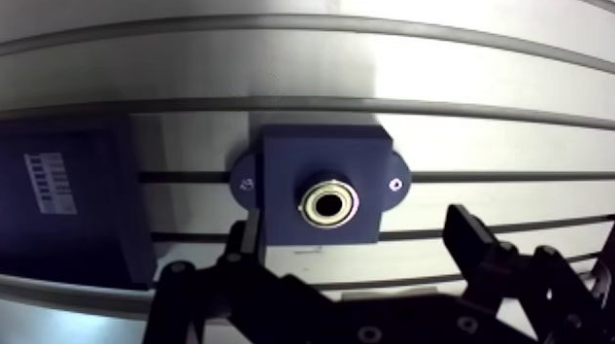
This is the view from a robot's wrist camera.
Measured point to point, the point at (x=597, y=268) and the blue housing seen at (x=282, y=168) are 39.0 centimetres apart.
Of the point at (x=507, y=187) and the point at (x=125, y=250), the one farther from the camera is the point at (x=507, y=187).
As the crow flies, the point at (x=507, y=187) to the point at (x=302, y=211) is 16.9 centimetres.
